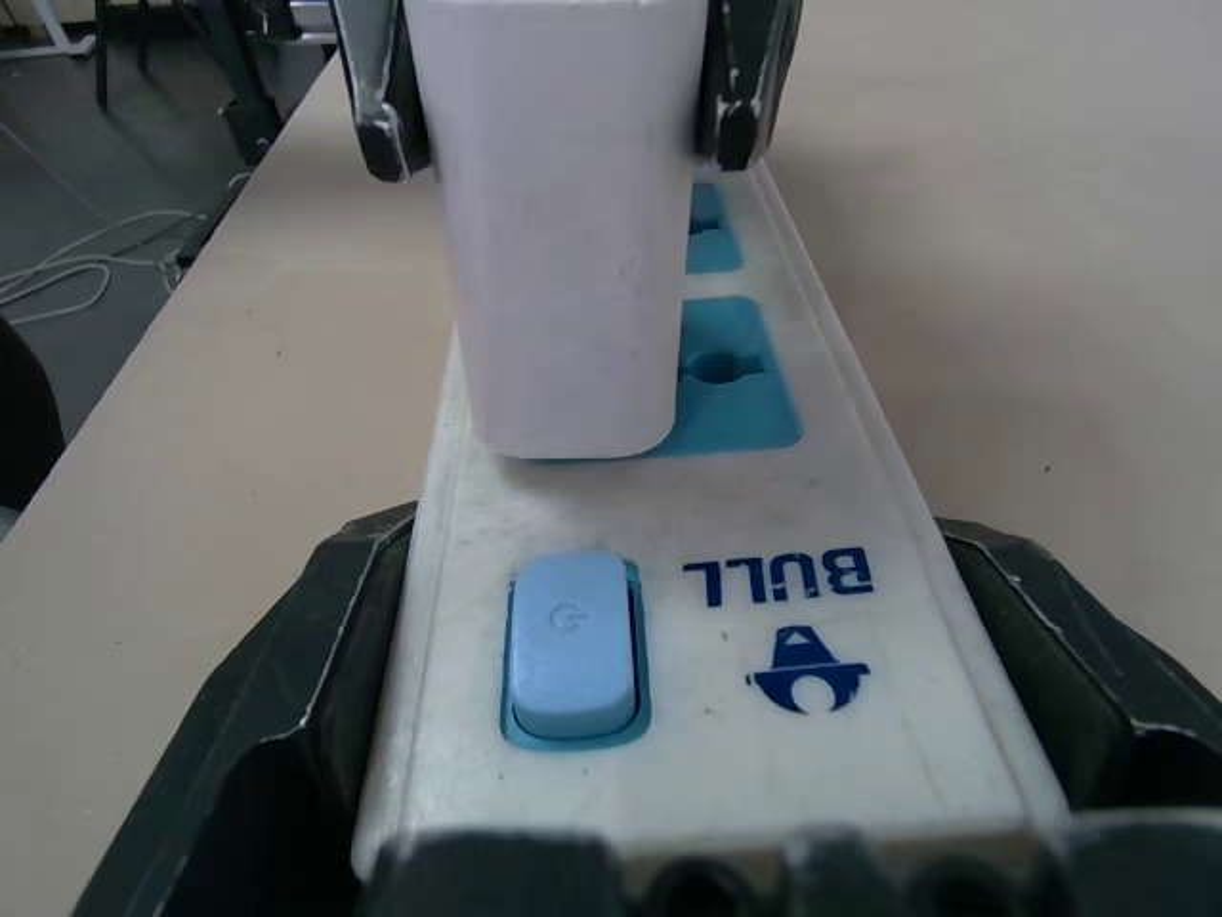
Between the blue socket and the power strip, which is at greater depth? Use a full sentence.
Between the power strip and the blue socket, the one that lies farther from the camera is the blue socket.
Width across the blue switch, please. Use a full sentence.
In reality, the blue switch is 1.1cm wide.
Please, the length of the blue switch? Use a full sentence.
At its longest, the blue switch measures roughly 1.8cm.
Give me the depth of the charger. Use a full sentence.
The charger lies at roughly 7.0cm from the camera.
